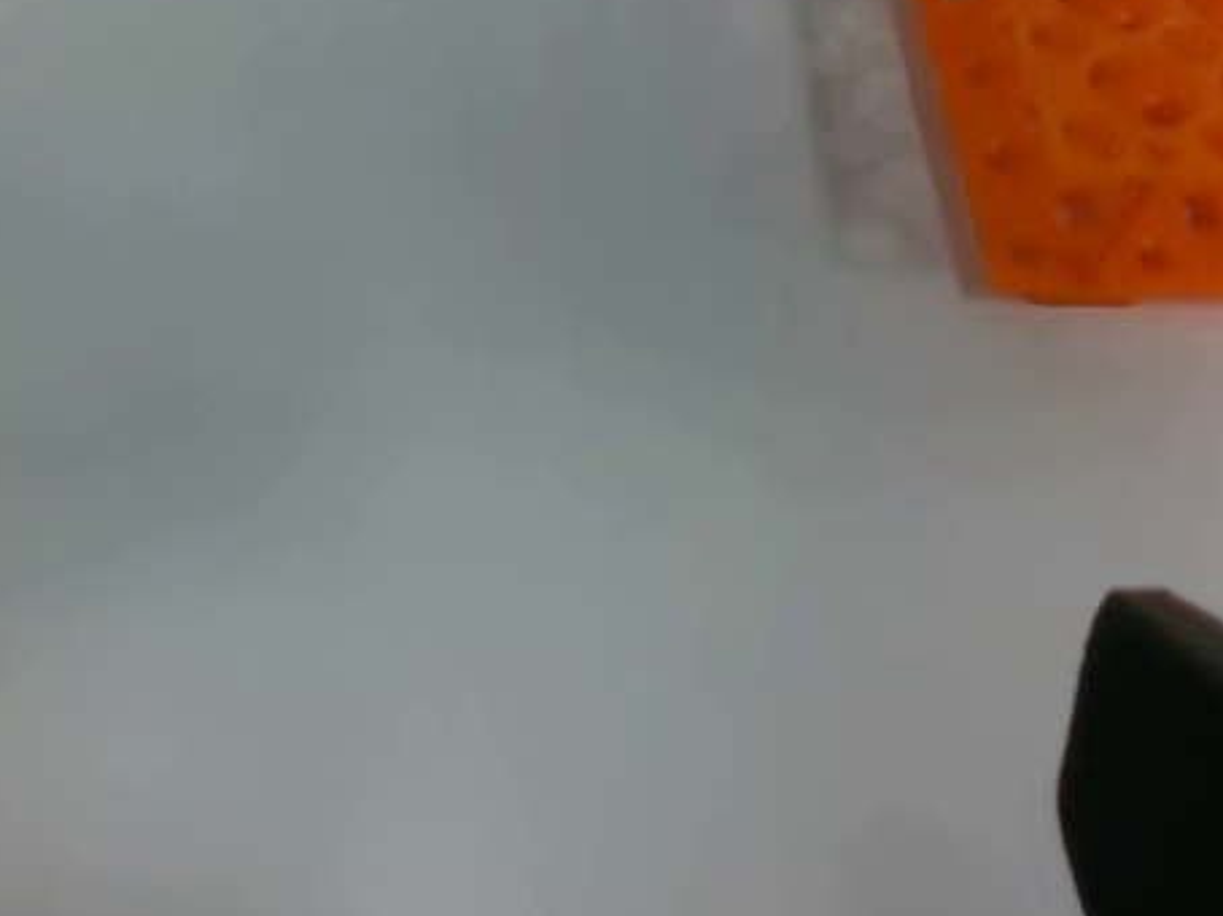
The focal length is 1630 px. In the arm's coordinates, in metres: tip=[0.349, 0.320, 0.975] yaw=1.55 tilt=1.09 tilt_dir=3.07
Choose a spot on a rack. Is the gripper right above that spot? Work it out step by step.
Rack: pixel (1111, 63)
Spot straight below the gripper: below the picture
Gap right in the picture ≈ 0.205 m
Gap up in the picture ≈ 0.287 m
Picture right, in the arm's axes = (cos(yaw), sin(yaw)) = (cos(1.55), sin(1.55)) = (0.021, 1.000)
Picture up, in the arm's axes = (-sin(yaw), cos(yaw)) = (-1.000, 0.021)
Move = gap right × picture right + gap up × picture up = 0.205 × (0.021, 1.000) + 0.287 × (-1.000, 0.021) = (-0.283, 0.211) m
Target = tip + move = (0.349, 0.320) + (-0.283, 0.211) = (0.066, 0.531) m
Length of the move = √((-0.283)² + 0.211²) = 0.353 m
Lined up (within 0.02 m)? 0.353 ≥ 0.02, so no
